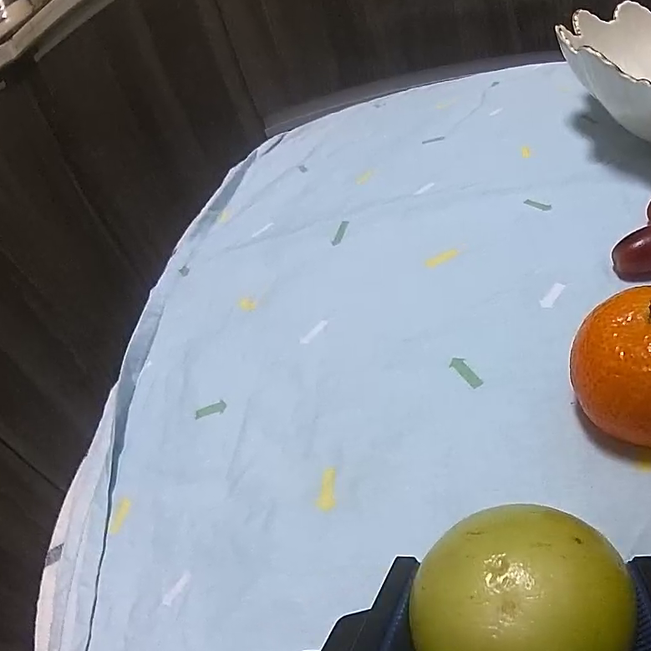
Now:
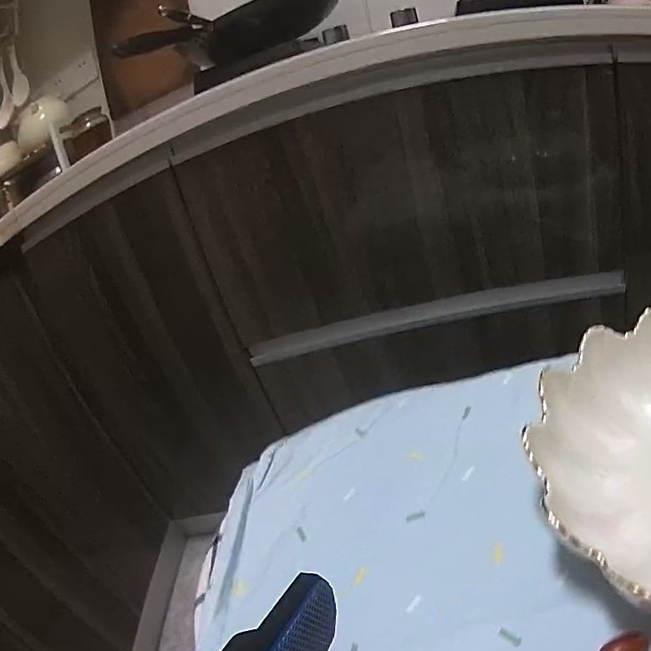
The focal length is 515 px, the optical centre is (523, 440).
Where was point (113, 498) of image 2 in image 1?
[112, 295]
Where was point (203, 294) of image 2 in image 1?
[222, 64]
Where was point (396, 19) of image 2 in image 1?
out of view
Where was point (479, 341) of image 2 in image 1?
hidden
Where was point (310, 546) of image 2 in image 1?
[311, 172]
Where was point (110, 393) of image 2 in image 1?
[117, 184]
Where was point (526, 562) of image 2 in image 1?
[559, 155]
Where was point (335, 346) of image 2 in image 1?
hidden
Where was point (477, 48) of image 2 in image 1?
out of view
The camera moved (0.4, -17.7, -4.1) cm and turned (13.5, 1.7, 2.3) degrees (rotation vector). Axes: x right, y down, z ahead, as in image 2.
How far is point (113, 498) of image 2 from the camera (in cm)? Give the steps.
Same point in image 1: (112, 295)
Lens distortion: too large to triangulate
Depth ≈ 73.9 cm
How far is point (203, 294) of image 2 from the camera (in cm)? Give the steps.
Same point in image 1: (222, 64)
Lens distortion: too large to triangulate
Depth ≈ 62.6 cm
